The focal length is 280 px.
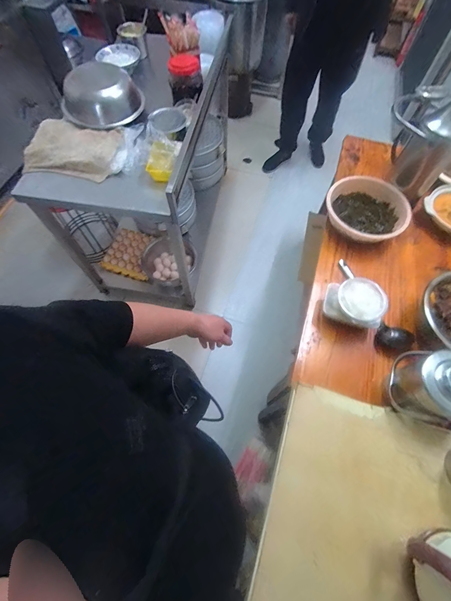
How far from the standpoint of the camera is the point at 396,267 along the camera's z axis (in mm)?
983

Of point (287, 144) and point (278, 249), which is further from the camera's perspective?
point (287, 144)

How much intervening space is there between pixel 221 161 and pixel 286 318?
1.114 meters

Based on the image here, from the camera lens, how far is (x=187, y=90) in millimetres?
1141

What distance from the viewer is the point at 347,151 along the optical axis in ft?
4.053

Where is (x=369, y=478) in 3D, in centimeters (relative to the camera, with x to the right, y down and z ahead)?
(33.3, 41.2, 65.6)

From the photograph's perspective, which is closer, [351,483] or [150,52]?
[351,483]

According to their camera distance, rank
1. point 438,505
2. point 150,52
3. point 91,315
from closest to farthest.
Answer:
point 91,315
point 438,505
point 150,52

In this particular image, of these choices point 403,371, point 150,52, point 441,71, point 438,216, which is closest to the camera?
point 403,371

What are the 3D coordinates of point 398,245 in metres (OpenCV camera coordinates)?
(0.621, -0.199, 1.021)

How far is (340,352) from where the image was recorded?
0.856 m

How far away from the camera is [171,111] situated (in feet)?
3.399

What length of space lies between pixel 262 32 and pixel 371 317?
2.371 meters

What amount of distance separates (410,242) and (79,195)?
3.983 ft

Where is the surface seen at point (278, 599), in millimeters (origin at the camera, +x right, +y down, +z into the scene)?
(108, 605, 574)

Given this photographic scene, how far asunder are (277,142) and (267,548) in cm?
237.2

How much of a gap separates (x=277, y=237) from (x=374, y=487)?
57.88 inches

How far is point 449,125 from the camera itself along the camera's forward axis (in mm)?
863

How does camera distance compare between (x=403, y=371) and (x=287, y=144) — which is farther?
(x=287, y=144)

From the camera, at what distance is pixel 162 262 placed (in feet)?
5.118

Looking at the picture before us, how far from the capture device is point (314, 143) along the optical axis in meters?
2.166

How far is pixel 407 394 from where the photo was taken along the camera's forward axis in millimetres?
695

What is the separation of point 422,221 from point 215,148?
1.248 m
